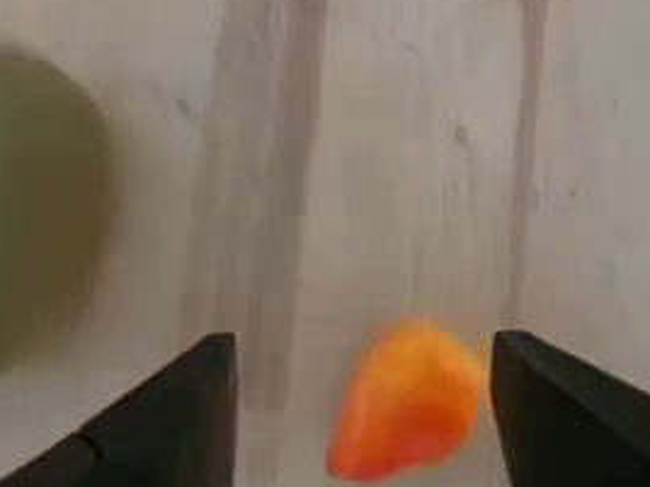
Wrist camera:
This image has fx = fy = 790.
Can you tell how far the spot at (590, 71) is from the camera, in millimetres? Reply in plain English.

The camera depth at the spot at (590, 71) is 168 mm.

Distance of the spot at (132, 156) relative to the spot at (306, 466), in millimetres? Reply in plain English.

The direct distance between the spot at (306, 466) and the spot at (132, 156) works out to 80 mm.

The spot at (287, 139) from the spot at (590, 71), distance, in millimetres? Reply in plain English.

The real-world distance between the spot at (287, 139) and the spot at (590, 71) is approximately 66 mm.

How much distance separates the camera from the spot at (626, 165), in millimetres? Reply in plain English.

The camera sees the spot at (626, 165) at a depth of 166 mm.

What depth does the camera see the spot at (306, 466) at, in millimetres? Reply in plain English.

The camera depth at the spot at (306, 466) is 172 mm.

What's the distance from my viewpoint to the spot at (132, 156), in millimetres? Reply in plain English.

The photo places the spot at (132, 156) at a depth of 180 mm.

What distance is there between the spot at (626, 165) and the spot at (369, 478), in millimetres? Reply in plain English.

The 3D distance between the spot at (626, 165) and the spot at (369, 478) comes to 83 mm.

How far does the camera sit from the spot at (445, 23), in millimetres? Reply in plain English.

The depth of the spot at (445, 23) is 172 mm.

